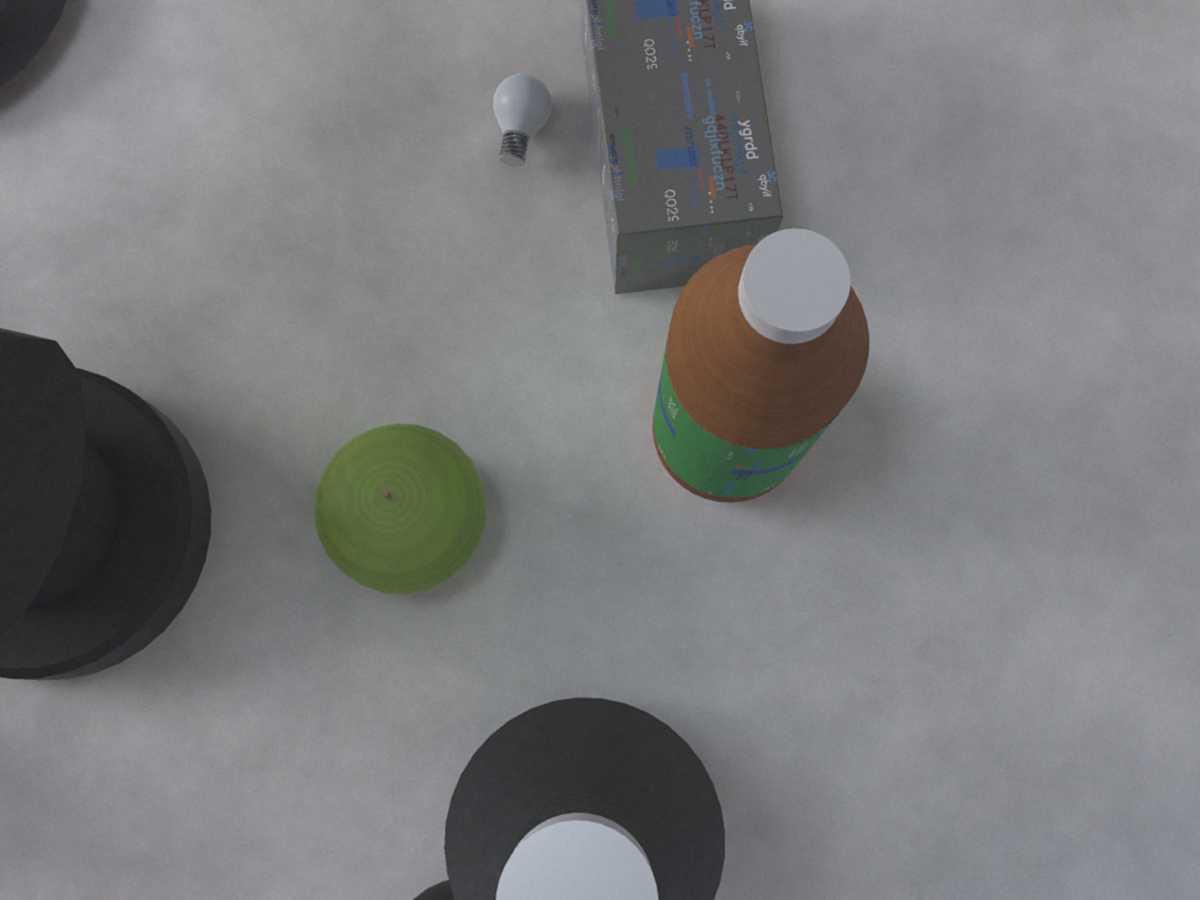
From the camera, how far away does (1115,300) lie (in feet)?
1.90

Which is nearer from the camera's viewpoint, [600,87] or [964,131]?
[600,87]

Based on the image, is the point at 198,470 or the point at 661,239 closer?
the point at 661,239

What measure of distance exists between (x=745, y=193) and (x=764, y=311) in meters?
0.15

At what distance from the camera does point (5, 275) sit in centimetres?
58.0

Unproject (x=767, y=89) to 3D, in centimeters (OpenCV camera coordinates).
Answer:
(7.6, -16.3, 59.6)

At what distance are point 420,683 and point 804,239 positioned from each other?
27.0 centimetres

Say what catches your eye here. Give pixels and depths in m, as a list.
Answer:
- bulb [520,114]: 0.570 m

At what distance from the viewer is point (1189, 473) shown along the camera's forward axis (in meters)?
0.56

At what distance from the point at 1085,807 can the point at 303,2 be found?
0.49 m

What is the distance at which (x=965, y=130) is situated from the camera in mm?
593

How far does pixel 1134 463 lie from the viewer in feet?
1.85

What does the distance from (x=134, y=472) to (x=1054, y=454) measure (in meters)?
0.38

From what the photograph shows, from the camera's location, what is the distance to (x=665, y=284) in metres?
0.57

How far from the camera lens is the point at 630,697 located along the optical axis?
546 mm

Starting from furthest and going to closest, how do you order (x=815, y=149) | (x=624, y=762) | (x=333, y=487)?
1. (x=815, y=149)
2. (x=333, y=487)
3. (x=624, y=762)

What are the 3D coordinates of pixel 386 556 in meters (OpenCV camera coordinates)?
(-0.081, 0.040, 0.500)

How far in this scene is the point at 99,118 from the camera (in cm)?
59.4
